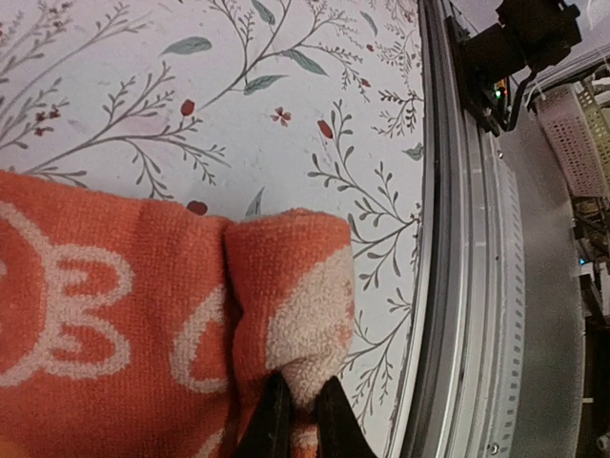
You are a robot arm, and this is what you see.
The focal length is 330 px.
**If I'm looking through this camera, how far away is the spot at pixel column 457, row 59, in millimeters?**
around 304 mm

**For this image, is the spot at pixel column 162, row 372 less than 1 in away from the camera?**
nope

